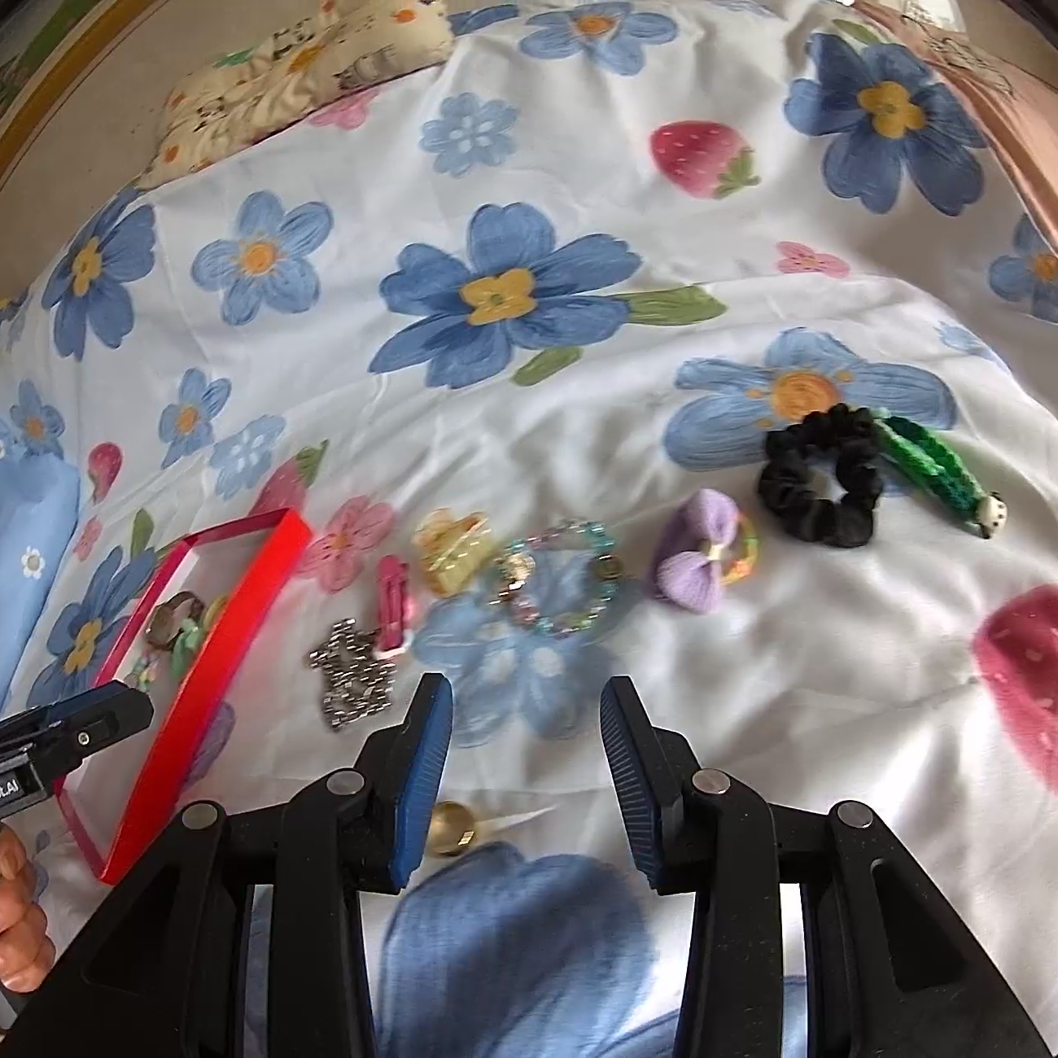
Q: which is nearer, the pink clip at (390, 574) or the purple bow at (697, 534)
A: The purple bow, I think.
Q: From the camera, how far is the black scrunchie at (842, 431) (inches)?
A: That's 7.5 in.
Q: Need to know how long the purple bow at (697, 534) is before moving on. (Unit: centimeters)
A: Roughly 4.9 cm at its longest.
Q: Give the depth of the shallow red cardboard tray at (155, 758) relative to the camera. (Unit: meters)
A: That's 0.214 m.
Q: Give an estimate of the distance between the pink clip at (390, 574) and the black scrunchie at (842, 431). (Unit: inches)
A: About 9.5 in, straight-line.
